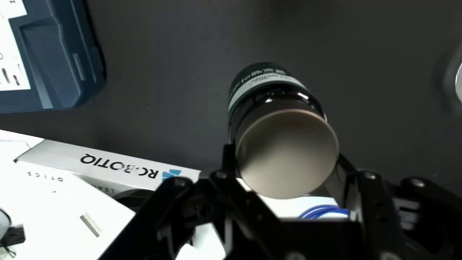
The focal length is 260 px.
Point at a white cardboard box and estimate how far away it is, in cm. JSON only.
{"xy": [116, 172], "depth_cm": 55.2}
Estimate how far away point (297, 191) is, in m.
0.15
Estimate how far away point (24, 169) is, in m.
0.53
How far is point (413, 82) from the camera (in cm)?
50.0
